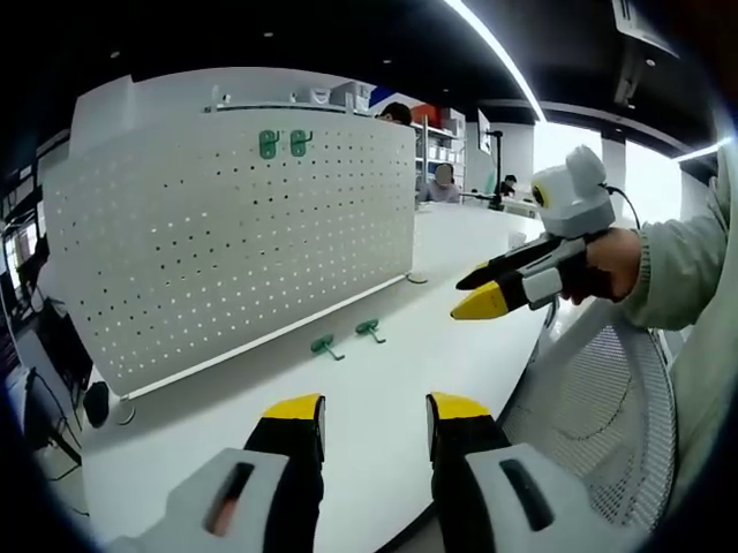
Pick the farther one: the surface at (468, 129) or the desk at pixel (381, 438). Format: JSON
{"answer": "surface at (468, 129)"}
Can you tell me which is farther away, the surface at (293, 248) or the surface at (486, 388)? Format: JSON
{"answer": "surface at (293, 248)"}
How much extra distance from the camera does the upright perforated plate at pixel (231, 242) have compared with the surface at (546, 398)? [mm] Format: JSON
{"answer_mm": 69}
Let me know the depth of the surface at (269, 92). [mm] Format: JSON
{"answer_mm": 2031}
For this image, determine the depth of the surface at (242, 281). [mm] Format: JSON
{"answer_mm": 330}
what depth is the surface at (337, 361) at
[mm] Format: JSON
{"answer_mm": 350}
how far is the surface at (337, 361) from the upright perforated plate at pixel (231, 242) in real life
[mm] Format: JSON
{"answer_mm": 233}
